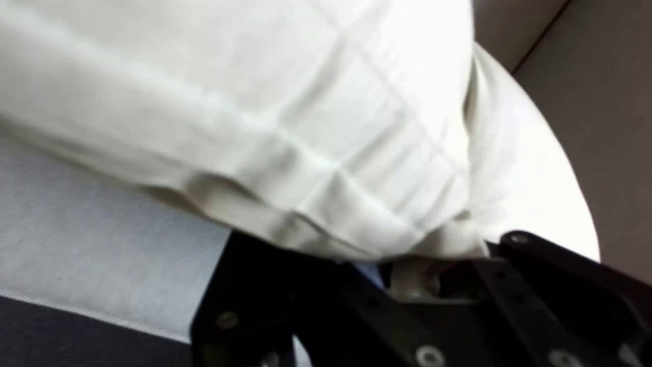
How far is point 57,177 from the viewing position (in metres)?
0.273

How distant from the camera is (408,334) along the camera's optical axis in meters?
0.074

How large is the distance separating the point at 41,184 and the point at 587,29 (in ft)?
1.793

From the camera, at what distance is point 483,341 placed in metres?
0.083

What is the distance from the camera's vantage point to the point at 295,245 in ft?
0.329

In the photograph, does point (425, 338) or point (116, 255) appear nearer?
point (425, 338)

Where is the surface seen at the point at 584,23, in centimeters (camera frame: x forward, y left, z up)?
(42.2, -28.8, 18.1)

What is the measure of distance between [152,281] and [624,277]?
0.331 m

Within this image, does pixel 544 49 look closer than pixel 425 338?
No

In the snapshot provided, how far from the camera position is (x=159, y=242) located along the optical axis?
1.030 ft

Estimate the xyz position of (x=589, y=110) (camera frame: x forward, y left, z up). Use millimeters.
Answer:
(391, -271, 77)

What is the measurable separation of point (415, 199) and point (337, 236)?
2.5cm

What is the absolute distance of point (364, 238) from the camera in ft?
0.333

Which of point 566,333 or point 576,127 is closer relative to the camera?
point 566,333

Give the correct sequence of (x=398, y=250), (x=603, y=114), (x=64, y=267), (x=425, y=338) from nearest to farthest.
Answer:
(x=425, y=338) → (x=398, y=250) → (x=64, y=267) → (x=603, y=114)

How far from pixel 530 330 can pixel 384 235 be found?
40 millimetres

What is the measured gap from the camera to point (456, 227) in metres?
0.114

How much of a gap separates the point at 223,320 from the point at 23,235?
287 mm

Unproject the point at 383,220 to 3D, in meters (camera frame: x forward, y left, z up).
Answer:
(0.102, -0.015, -0.010)

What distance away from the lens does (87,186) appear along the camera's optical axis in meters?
0.281

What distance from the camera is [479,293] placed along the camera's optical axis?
9.9 centimetres

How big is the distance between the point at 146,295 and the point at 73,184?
0.116 metres

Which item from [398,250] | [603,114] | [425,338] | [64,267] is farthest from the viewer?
[603,114]
